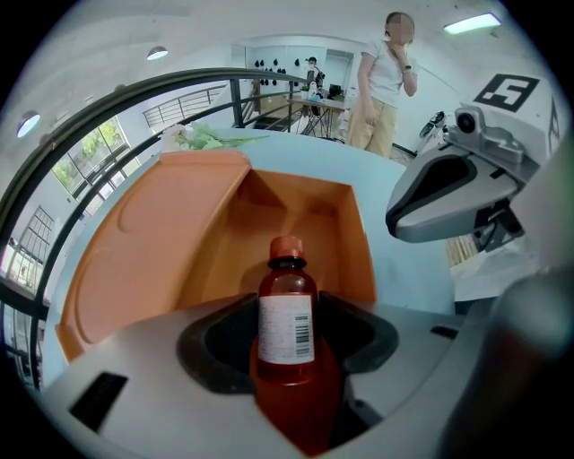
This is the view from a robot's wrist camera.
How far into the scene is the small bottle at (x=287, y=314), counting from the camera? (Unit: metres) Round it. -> 0.08 m
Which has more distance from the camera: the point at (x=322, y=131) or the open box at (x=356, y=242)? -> The point at (x=322, y=131)
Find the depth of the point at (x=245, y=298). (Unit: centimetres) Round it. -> 8 cm
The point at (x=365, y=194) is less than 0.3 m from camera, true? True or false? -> True
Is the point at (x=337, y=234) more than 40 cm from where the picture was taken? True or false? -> False
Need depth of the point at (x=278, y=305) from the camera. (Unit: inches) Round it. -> 3 in
